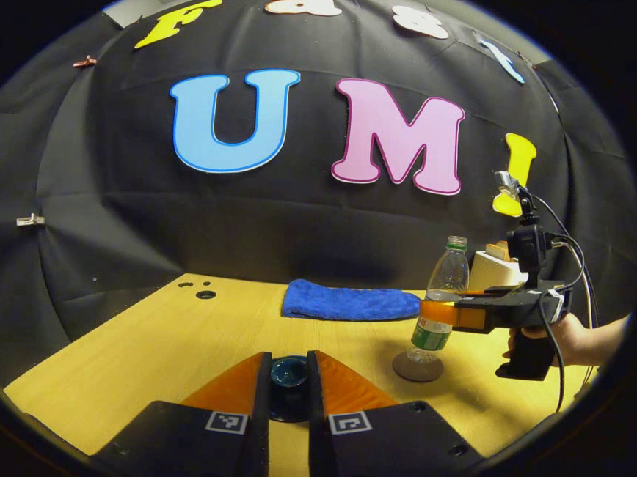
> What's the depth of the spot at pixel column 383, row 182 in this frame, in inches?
22.6 inches.
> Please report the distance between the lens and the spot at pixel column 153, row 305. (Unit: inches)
Close to 18.8 inches.
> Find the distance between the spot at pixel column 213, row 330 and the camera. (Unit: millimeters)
Close to 424 millimeters.
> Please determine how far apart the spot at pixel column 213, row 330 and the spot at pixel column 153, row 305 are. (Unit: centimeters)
I'd say 21.1 centimeters.
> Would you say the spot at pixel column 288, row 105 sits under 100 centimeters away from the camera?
Yep.
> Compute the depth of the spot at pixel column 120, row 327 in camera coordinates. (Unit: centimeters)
33.5 centimeters, roughly.
